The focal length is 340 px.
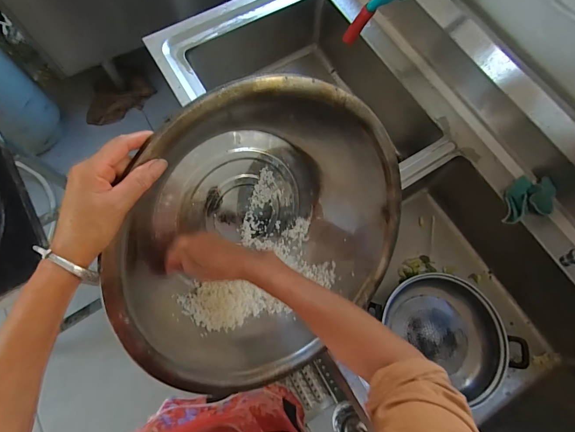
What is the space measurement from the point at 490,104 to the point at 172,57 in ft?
2.273

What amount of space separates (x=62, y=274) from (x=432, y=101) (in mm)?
759

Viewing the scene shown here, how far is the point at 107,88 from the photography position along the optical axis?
60.75 inches

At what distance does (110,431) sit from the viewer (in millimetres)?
1245

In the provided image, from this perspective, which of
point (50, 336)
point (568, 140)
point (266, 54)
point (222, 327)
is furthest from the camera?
point (266, 54)

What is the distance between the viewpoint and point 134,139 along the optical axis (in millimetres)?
310

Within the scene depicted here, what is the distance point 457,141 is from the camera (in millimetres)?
724

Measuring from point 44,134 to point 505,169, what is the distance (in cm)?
153.2

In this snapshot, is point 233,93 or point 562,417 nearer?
point 233,93

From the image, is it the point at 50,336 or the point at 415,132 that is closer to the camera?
the point at 50,336

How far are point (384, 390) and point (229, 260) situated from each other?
21.9 centimetres

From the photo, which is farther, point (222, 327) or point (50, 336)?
point (222, 327)

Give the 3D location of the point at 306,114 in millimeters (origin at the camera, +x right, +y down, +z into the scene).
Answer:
(26, -142, 468)

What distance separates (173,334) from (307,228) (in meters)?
0.287

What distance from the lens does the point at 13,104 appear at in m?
1.141

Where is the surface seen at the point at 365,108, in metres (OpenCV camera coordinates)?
(0.100, -0.140, 0.434)

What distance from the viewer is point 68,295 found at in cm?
30.1

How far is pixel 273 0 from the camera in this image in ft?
2.636

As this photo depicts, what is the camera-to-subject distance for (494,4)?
0.623 m

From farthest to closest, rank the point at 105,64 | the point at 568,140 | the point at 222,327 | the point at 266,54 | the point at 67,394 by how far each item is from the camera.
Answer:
the point at 105,64, the point at 67,394, the point at 266,54, the point at 568,140, the point at 222,327

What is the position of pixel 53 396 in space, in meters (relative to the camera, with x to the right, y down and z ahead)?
(-0.780, 0.595, 1.167)

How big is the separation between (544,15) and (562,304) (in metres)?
0.554

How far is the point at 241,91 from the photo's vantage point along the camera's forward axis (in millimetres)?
342
